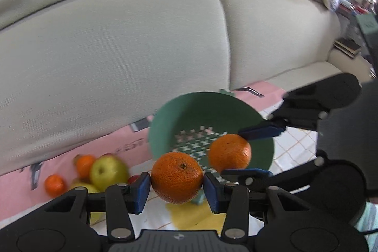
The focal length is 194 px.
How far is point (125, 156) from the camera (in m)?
0.344
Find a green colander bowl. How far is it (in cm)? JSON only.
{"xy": [177, 115], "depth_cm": 35.0}
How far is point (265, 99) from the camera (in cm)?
47.1
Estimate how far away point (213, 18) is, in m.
0.417
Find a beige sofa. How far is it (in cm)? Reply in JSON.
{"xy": [99, 61], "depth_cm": 33.7}
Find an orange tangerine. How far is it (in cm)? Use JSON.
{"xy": [177, 180], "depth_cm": 12.5}
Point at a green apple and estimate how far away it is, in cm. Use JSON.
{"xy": [107, 171], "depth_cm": 25.8}
